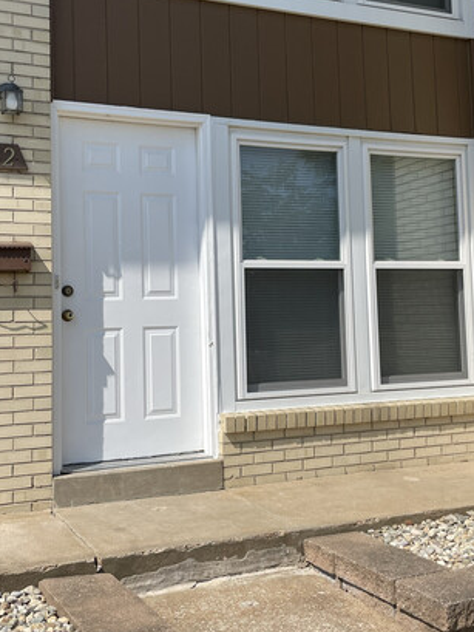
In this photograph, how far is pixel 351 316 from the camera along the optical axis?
582 cm

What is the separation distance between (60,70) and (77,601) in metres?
2.94

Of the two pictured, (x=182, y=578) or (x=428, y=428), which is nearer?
(x=182, y=578)

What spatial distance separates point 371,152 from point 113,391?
2.39 meters

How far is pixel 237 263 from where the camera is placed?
543 centimetres

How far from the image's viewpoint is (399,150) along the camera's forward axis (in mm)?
6047

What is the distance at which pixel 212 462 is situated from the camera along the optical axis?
17.1ft

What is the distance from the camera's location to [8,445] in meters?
4.71

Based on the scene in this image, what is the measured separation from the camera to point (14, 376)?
15.5ft

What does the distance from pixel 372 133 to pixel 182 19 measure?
151 cm

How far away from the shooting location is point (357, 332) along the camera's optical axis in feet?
19.1

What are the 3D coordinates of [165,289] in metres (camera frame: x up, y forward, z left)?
(0.16, 5.33, 0.43)

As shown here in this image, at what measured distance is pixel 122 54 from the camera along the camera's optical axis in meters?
5.10

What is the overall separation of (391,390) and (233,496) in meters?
1.46

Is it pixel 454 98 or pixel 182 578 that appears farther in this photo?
pixel 454 98

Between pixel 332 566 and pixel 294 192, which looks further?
pixel 294 192

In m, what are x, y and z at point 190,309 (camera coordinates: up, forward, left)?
(0.04, 5.40, 0.28)

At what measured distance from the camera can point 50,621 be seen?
340 cm

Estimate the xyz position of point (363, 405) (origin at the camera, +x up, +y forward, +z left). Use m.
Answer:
(-0.57, 5.74, -0.82)

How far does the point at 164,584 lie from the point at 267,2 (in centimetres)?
358

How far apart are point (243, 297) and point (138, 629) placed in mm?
2641
